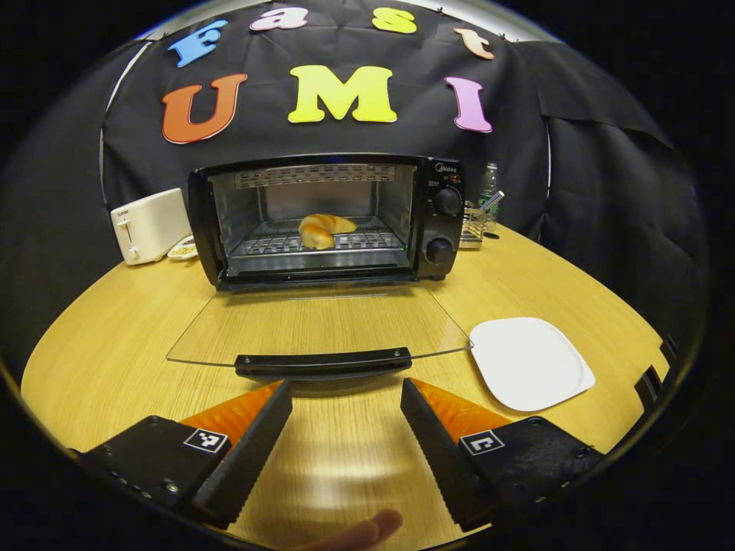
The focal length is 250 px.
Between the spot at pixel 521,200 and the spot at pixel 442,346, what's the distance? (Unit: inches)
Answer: About 33 inches
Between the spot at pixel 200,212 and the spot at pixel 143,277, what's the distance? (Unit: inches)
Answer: About 10 inches
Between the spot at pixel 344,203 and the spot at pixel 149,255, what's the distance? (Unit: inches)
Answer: About 17 inches
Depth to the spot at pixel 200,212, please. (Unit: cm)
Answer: About 22 centimeters
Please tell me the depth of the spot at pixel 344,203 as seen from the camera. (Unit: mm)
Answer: About 453 millimeters
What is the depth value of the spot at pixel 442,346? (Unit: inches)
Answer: About 9 inches
